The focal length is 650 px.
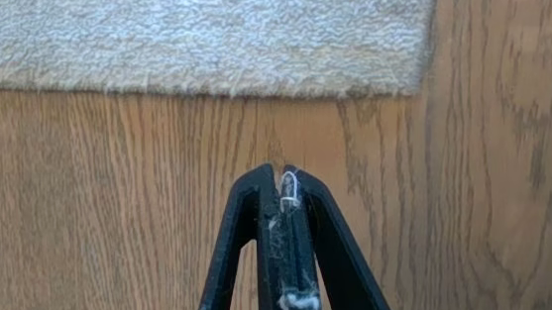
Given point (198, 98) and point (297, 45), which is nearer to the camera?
point (297, 45)

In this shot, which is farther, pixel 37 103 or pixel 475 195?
pixel 475 195

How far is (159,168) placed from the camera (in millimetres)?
449

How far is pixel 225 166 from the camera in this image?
0.452 meters

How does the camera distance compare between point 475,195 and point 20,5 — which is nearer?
point 20,5

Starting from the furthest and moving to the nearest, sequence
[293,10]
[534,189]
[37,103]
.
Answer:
[534,189], [37,103], [293,10]

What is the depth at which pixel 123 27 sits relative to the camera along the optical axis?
15.83 inches

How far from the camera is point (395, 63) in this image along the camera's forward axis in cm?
41.6

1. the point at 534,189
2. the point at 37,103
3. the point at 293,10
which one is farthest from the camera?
the point at 534,189

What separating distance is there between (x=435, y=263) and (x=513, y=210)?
67mm

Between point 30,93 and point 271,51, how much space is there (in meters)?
0.166

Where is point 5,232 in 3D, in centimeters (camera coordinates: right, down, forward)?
(-20.3, 5.8, 45.9)

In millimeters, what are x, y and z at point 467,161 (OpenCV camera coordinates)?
(131, 7, 458)

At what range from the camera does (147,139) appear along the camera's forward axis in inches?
17.41

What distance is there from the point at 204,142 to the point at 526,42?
22.0cm

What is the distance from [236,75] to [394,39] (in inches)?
3.94

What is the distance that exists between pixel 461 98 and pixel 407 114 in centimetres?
3.6

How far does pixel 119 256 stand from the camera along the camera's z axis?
1.538 feet

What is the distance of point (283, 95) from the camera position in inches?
16.19

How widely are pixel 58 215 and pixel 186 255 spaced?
9.9 centimetres

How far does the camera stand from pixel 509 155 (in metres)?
0.458

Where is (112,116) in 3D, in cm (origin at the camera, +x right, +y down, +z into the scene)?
(-11.3, -2.5, 43.5)

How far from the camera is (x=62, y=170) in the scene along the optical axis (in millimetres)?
445
